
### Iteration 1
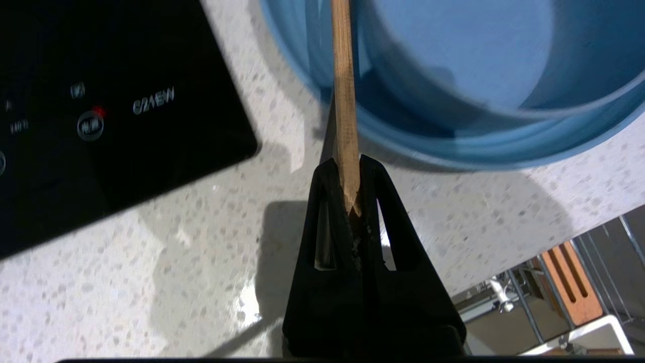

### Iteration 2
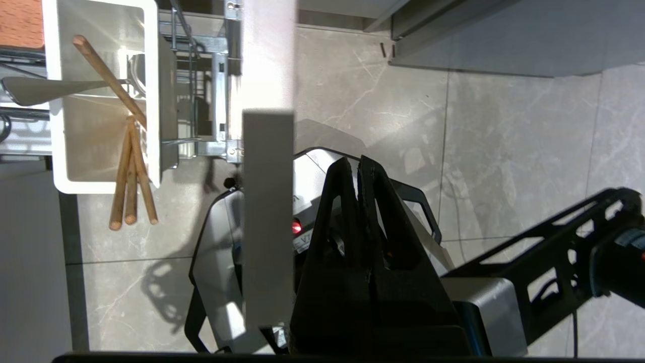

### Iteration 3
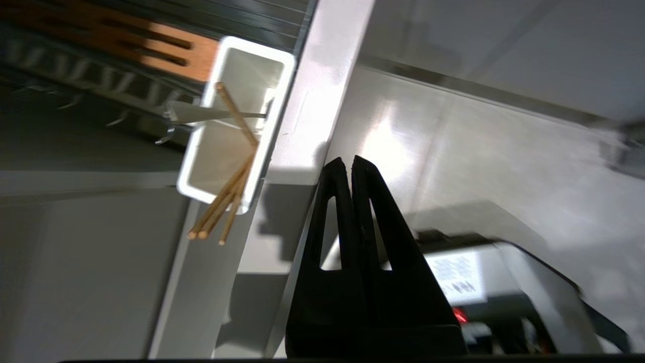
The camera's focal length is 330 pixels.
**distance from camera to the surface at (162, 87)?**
approx. 0.427 m

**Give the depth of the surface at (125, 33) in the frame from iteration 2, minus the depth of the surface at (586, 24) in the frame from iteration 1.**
0.176 m

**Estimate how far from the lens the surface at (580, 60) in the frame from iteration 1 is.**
approx. 0.150 m

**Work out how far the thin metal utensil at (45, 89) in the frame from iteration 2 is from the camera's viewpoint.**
approx. 0.262 m

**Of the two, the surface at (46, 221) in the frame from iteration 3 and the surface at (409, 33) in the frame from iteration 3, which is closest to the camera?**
the surface at (46, 221) in the frame from iteration 3

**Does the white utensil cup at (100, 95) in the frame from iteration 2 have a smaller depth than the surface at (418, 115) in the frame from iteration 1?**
nope

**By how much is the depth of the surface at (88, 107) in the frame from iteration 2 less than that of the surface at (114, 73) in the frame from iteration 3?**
0.116 m

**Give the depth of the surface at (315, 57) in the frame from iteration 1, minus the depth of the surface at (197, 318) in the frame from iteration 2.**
-0.546 m

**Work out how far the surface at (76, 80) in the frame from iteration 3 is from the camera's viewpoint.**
approx. 0.422 m

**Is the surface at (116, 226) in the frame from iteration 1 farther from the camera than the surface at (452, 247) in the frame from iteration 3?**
nope

